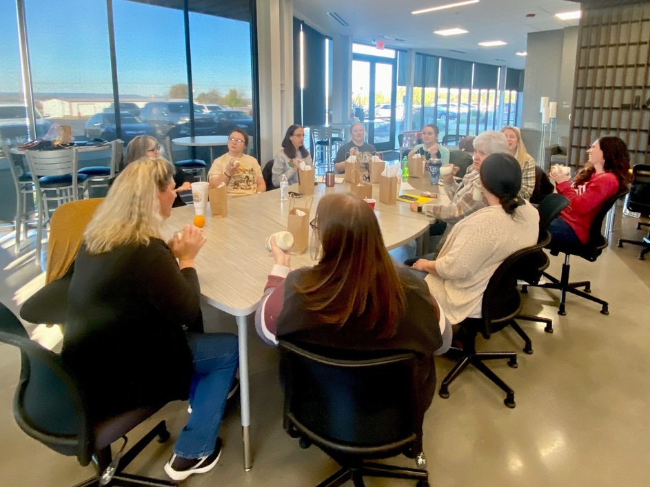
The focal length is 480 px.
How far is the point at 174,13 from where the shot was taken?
602cm

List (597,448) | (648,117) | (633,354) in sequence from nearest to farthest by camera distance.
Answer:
(597,448) → (633,354) → (648,117)

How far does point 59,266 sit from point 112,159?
319 centimetres

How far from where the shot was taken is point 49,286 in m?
1.80

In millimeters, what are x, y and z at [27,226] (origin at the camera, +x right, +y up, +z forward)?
(-3173, 177, 5090)

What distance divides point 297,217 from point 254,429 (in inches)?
35.7

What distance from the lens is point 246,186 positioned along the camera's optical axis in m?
3.53

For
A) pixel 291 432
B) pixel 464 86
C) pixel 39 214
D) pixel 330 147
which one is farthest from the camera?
pixel 464 86

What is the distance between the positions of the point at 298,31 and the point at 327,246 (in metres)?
7.75

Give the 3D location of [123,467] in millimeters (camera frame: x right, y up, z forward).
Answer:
(-706, -783, 1674)

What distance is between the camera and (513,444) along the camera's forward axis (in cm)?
195

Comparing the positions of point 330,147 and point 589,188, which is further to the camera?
point 330,147

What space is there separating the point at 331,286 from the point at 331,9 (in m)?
6.85

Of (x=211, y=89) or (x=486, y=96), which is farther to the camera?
(x=486, y=96)

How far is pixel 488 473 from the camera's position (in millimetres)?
1803

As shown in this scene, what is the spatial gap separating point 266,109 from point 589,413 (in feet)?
17.2

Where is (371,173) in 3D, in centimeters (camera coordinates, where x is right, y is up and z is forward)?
(36, 54, 376)

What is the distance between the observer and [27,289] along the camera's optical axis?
3.40 meters

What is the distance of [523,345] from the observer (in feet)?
9.06

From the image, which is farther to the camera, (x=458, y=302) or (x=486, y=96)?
(x=486, y=96)

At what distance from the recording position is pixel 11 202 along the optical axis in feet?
17.2

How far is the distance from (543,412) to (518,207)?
91 centimetres

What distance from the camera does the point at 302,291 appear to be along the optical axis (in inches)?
48.3
